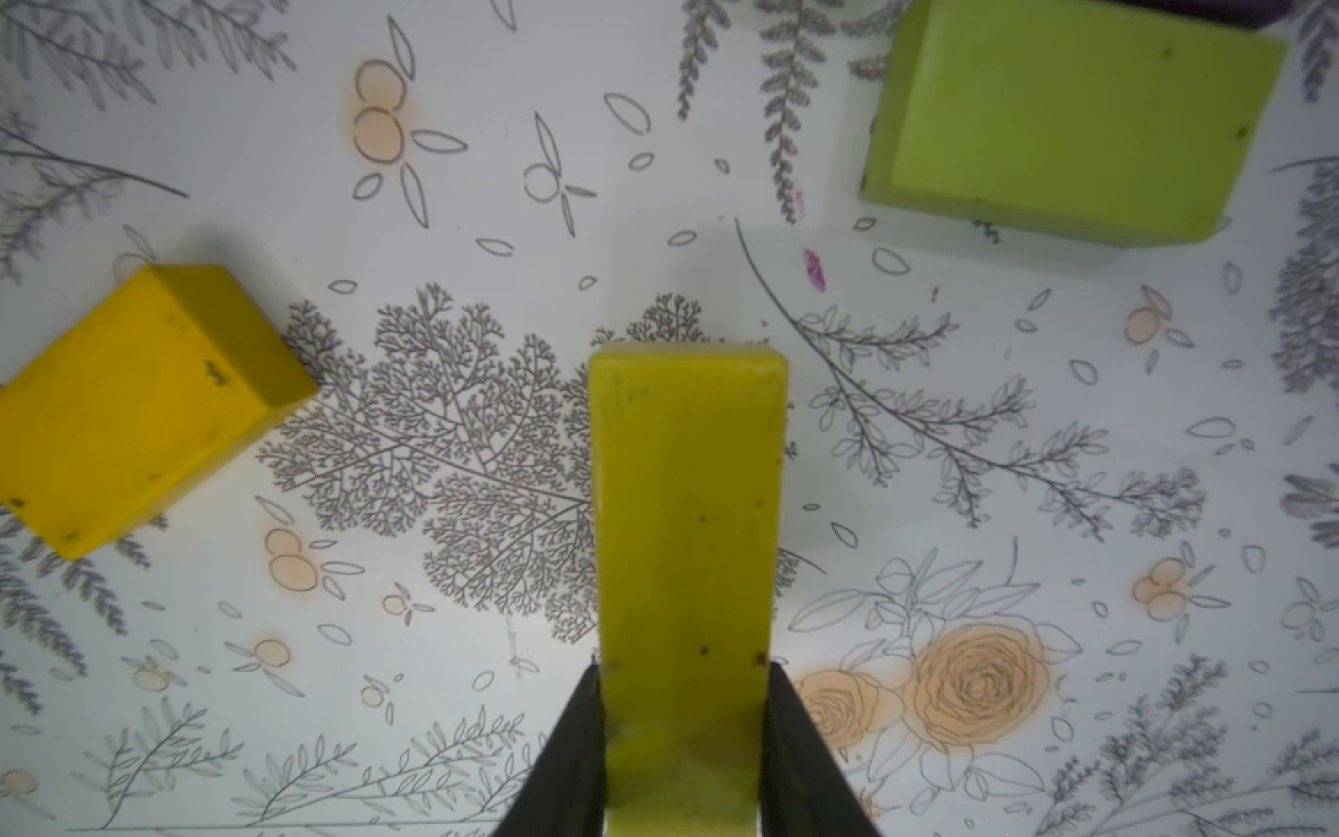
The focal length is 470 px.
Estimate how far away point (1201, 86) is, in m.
0.077
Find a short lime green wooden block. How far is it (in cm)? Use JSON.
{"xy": [1071, 117], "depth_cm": 7.8}
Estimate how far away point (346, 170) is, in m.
0.091
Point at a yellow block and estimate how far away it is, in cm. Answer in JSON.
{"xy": [722, 437], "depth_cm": 6.7}
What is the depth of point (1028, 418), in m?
0.107
